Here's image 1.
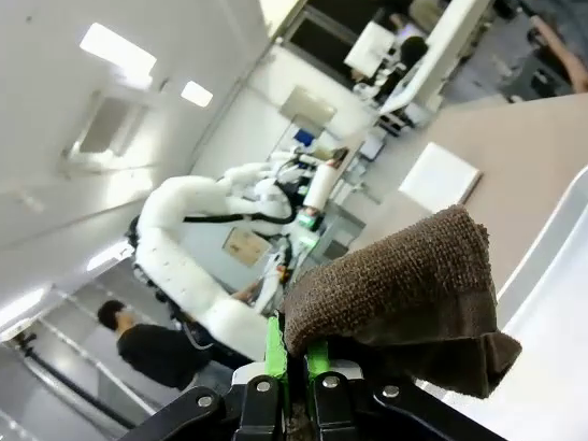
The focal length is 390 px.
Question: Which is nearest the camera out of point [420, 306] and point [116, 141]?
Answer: Point [420, 306].

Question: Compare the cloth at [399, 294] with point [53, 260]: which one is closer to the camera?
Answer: The cloth at [399, 294].

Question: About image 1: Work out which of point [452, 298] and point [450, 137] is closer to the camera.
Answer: Point [452, 298].

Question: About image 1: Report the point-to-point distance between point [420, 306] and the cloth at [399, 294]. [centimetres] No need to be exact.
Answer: ~1 centimetre.

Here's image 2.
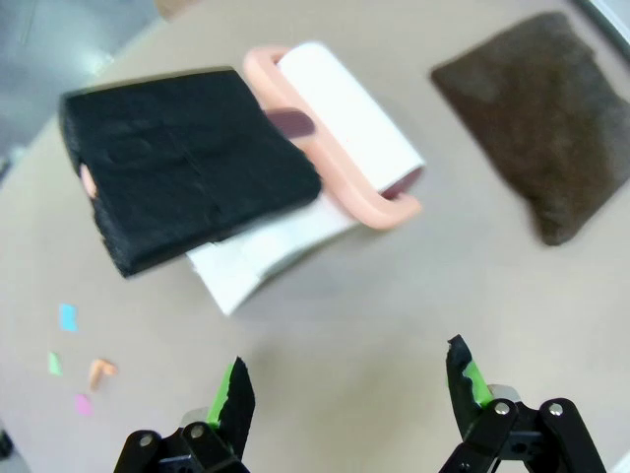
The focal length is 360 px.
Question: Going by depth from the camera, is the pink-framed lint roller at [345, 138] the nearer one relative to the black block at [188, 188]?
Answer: No.

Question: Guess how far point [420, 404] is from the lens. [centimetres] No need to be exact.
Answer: ~22 centimetres.

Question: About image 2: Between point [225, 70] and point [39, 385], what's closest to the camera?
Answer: Point [225, 70].

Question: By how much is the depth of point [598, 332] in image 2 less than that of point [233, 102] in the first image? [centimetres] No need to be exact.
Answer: 572 centimetres.

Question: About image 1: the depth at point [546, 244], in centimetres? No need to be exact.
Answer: ~36 centimetres.

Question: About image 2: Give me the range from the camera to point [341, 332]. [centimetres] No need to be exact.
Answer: ~23 centimetres.

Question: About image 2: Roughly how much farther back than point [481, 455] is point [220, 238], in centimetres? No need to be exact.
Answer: ~6 centimetres.

